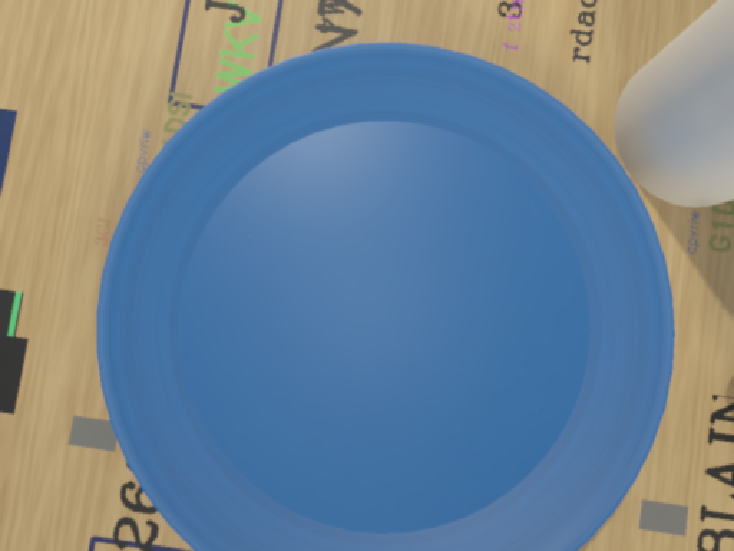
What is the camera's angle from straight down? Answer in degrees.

4°

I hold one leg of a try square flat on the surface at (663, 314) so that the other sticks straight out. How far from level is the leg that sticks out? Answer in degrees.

61°

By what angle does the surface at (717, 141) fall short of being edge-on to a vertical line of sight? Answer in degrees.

0°

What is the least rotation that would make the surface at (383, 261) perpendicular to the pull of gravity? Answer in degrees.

0°

